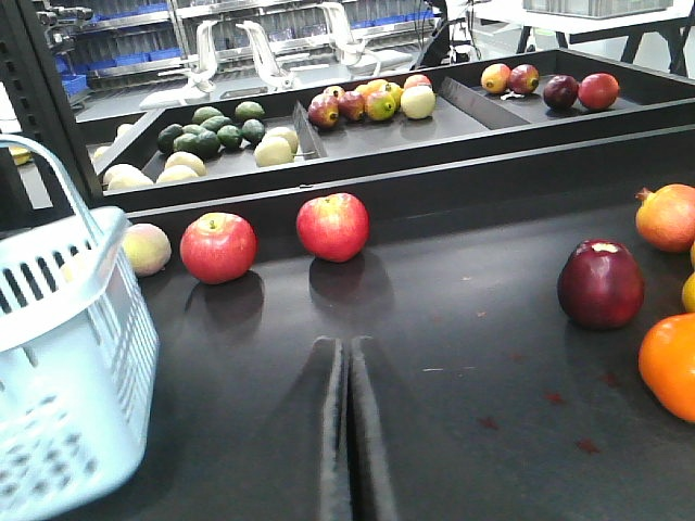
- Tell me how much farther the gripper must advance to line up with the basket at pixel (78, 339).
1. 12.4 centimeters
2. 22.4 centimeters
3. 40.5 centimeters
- 2
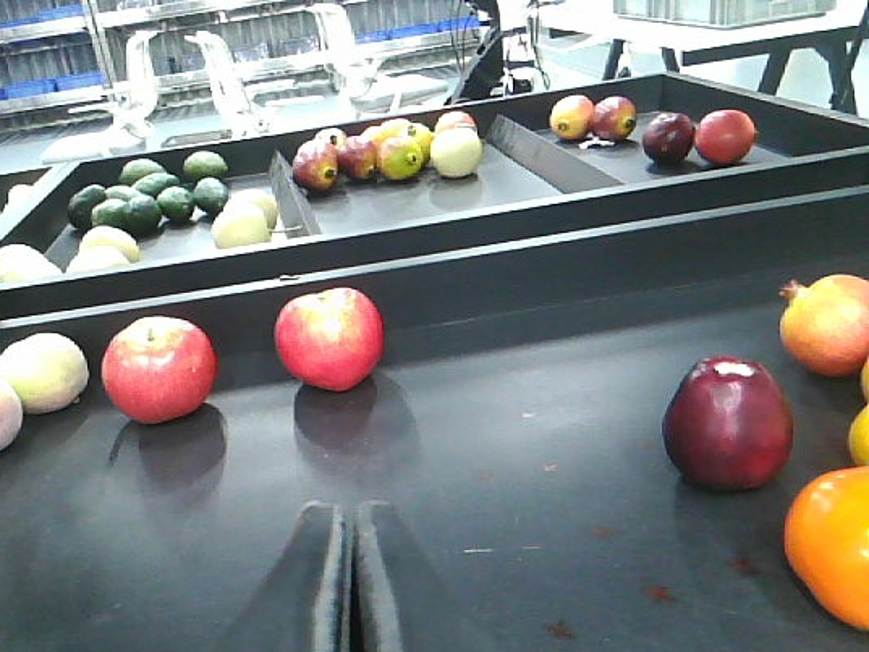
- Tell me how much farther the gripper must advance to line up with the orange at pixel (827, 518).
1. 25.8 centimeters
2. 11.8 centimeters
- 1
